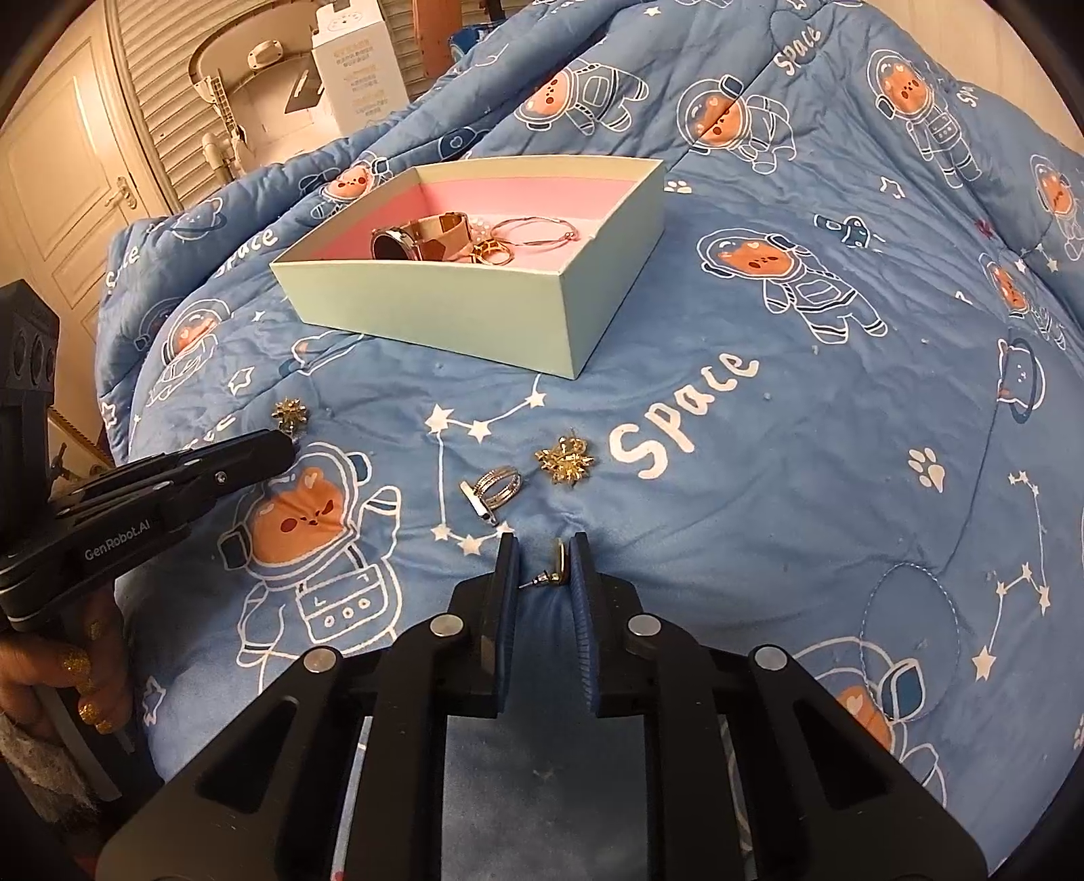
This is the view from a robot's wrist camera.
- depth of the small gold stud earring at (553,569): 11.9 cm
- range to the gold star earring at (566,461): 14.0 cm
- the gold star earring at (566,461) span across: 1.6 cm
